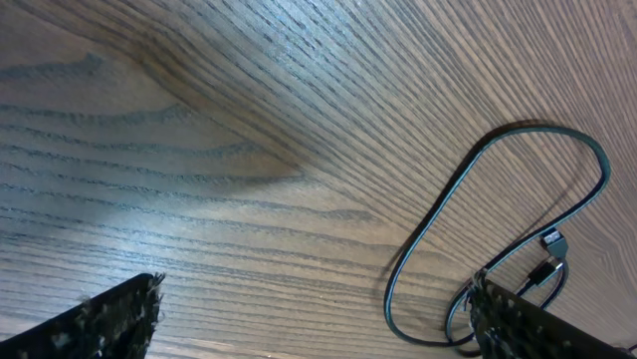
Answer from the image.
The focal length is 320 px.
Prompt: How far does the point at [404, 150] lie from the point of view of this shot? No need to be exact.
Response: approximately 7 in

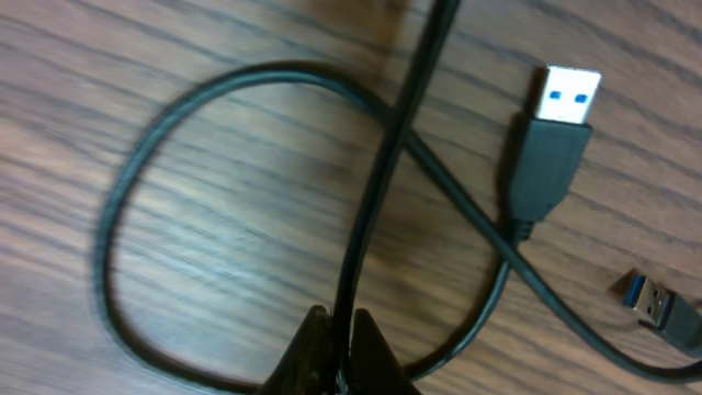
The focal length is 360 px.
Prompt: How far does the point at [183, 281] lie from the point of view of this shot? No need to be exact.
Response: approximately 5 in

